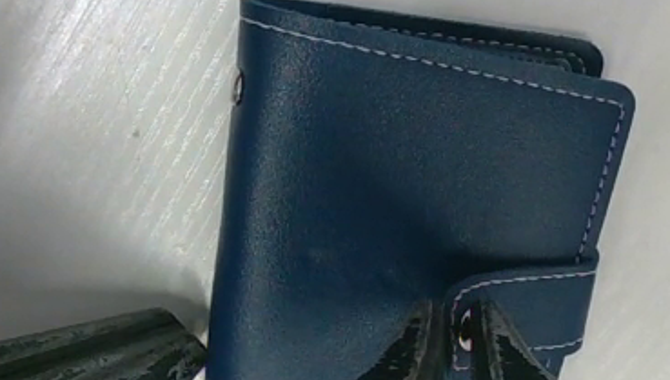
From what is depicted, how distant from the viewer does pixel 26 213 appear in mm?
164

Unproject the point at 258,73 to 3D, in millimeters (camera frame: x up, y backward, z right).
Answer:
(21, -145, -13)

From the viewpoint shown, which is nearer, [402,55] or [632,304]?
[402,55]

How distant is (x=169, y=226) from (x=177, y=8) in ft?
0.142

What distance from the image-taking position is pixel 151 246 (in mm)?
168

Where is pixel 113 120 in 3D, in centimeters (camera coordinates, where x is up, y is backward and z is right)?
(1.3, -15.9, -4.1)

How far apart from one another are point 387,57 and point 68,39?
5.9 centimetres

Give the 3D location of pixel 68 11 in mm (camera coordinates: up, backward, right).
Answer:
(32, -153, -47)

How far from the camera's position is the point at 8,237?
0.542 ft

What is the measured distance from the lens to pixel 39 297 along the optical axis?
0.557ft

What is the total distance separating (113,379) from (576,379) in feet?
0.351

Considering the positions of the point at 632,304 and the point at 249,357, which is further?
the point at 632,304

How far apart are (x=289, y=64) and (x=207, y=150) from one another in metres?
0.030

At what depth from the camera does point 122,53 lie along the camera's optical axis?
156 millimetres

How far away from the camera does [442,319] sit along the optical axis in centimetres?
15.3

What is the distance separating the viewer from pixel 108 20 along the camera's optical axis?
0.504 feet

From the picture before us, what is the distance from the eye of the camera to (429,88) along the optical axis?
0.475ft

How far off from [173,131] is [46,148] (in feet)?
0.077

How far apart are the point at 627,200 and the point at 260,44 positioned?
89 millimetres

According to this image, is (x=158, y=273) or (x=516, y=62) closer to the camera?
(x=516, y=62)

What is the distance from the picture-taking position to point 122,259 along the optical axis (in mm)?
169
